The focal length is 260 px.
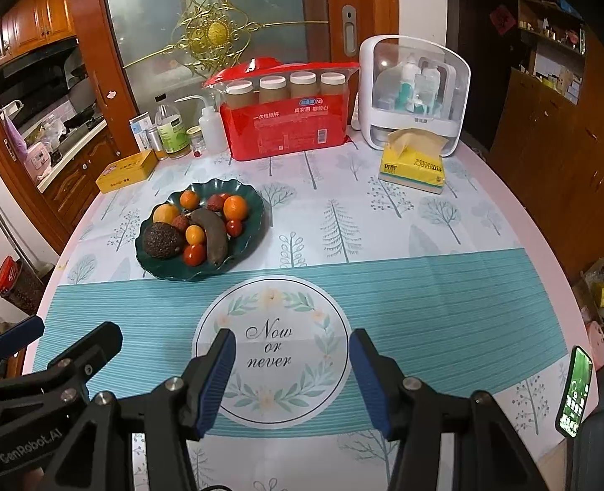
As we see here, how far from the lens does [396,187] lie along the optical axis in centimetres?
48.0

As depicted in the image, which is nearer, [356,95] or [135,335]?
[135,335]

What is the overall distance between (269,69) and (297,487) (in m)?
0.666

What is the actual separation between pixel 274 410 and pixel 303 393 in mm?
38

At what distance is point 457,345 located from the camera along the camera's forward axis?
26.9 centimetres

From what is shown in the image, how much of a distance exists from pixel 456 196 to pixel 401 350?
362mm

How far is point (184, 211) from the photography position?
45.5cm

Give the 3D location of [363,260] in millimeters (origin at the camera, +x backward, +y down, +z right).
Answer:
(-366, 22, 91)

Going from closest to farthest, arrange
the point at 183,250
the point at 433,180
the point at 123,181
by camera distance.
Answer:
the point at 183,250
the point at 433,180
the point at 123,181

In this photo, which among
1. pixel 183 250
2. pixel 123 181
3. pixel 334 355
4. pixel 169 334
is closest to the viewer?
pixel 334 355

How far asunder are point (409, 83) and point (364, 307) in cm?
55.1

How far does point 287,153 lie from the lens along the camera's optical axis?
0.582 meters

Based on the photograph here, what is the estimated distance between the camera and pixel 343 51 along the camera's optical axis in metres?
0.547

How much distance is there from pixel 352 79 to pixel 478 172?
1.335ft

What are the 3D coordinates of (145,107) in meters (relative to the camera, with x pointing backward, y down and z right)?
(-0.592, -0.439, -0.472)

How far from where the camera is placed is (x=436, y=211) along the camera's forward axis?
1.417 feet

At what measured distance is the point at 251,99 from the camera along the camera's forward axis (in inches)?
17.79

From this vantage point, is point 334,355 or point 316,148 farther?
point 316,148

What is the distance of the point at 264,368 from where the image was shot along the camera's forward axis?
0.270 metres

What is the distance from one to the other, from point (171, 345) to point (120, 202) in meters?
0.450

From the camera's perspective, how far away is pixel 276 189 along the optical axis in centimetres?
48.9

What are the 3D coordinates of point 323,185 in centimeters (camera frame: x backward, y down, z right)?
(-49.0, -11.8, 4.2)

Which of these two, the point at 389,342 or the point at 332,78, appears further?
the point at 332,78
